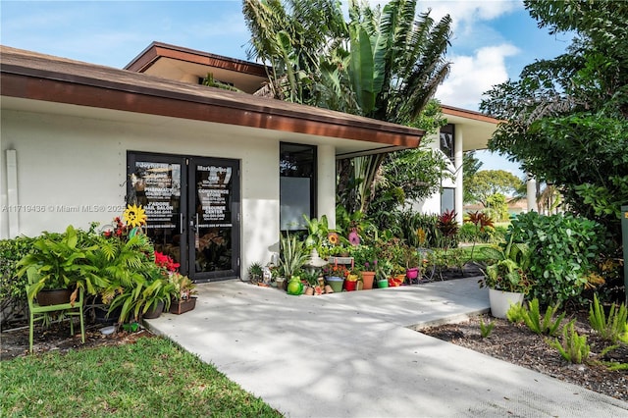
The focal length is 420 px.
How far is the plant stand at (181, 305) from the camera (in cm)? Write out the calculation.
Edges: (169, 309), (196, 303)
True size ≈ 36.1 cm
Size in the image = sqrt((196 - 169)^2 + (309 - 303)^2) = 28 px
Depth = focal length * true size / size in the image = 420 * 36.1 / 28 = 541.5 cm
